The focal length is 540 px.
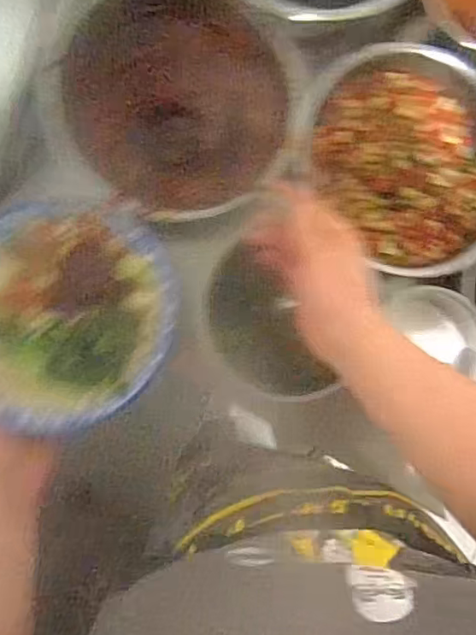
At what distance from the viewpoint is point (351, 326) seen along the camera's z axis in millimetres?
408

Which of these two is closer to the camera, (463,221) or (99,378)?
(99,378)

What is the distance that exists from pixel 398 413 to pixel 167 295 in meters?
0.242

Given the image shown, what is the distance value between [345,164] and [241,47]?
16.2 centimetres

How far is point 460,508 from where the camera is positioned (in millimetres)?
352

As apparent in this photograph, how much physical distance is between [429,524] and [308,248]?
9.60 inches

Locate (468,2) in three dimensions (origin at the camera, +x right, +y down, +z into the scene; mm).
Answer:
(256, -351, 560)

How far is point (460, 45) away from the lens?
1.772 feet

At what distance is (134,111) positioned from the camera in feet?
1.723

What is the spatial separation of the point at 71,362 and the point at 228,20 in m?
0.359

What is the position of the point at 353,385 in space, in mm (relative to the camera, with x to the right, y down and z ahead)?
(88, 51, 407)

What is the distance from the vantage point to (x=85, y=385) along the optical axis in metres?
0.501

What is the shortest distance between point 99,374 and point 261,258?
0.589 feet

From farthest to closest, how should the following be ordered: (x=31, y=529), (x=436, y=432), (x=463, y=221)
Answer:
1. (x=463, y=221)
2. (x=31, y=529)
3. (x=436, y=432)

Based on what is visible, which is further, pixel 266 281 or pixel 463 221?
pixel 463 221

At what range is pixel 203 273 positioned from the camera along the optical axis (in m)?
0.516

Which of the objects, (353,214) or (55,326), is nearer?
(55,326)

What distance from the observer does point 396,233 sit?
1.903ft

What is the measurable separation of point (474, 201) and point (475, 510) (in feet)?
1.220

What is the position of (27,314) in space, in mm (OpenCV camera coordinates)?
(-185, -4, 499)

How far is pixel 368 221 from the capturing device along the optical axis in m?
0.583

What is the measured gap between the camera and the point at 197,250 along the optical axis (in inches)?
20.42

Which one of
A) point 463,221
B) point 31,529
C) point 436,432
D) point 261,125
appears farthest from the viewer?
point 463,221
